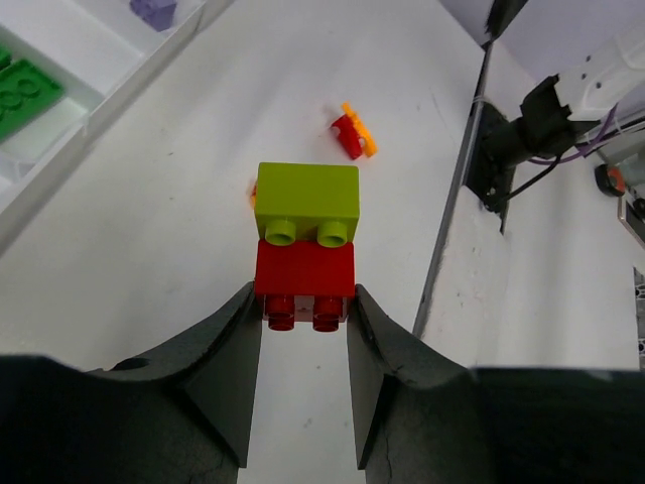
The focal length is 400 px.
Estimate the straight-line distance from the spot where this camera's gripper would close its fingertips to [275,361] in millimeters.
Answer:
210

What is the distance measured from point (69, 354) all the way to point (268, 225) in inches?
8.80

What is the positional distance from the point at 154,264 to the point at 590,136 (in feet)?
2.824

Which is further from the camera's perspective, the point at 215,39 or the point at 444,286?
the point at 444,286

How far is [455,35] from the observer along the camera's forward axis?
68.2 centimetres

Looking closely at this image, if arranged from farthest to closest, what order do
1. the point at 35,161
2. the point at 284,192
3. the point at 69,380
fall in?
the point at 35,161, the point at 284,192, the point at 69,380

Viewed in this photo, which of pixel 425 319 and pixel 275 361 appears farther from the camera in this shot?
pixel 425 319

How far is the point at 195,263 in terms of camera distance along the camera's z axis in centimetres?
32.5

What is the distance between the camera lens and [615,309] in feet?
2.380

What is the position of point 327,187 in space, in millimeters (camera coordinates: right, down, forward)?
(2, -18, 121)

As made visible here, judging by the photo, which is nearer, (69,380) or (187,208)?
(69,380)

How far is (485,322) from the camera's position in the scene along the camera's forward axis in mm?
507

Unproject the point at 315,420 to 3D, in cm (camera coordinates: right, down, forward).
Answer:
(-0.5, 15.4, 34.4)

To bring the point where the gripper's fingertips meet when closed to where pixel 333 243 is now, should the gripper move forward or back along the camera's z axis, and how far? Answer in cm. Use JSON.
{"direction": "back", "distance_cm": 2.6}

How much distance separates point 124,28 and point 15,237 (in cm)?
19.8

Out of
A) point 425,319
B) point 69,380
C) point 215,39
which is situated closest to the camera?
point 69,380

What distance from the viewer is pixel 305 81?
45.3 centimetres

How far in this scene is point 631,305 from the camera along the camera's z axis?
0.765 m

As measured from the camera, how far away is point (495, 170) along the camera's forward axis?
1.964 ft

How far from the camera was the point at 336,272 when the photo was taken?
0.410 ft

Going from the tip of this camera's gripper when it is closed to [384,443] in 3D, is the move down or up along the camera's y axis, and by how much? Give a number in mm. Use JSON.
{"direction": "down", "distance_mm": 19}

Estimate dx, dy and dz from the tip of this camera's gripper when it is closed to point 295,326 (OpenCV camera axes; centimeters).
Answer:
(-1.7, 5.6, 21.0)

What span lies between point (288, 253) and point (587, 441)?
0.102 meters

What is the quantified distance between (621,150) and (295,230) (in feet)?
3.532

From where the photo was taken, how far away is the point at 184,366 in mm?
72

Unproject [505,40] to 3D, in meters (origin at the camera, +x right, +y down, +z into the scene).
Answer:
(0.352, -0.389, 0.745)

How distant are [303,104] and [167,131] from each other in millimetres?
161
